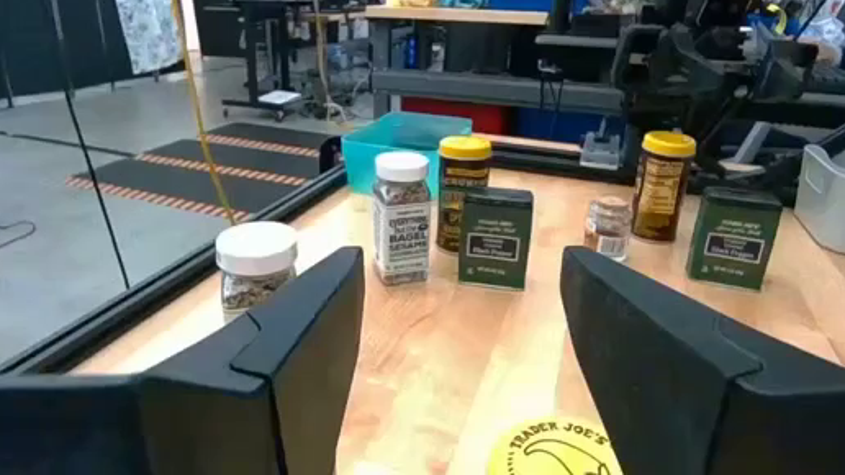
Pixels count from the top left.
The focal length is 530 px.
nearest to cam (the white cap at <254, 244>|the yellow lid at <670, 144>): The white cap
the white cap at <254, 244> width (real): 0.042m
